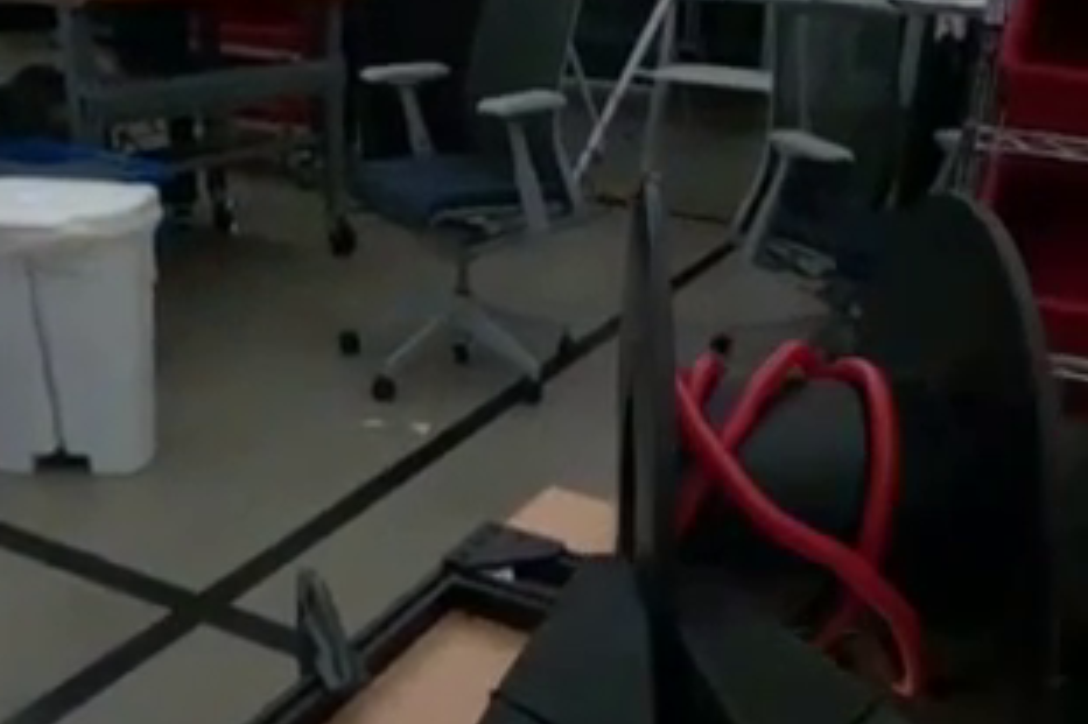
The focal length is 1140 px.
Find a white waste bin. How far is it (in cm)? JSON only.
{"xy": [47, 236], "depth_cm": 225.1}
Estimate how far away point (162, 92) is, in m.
3.383
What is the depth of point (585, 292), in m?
3.809
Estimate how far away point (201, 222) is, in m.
4.388
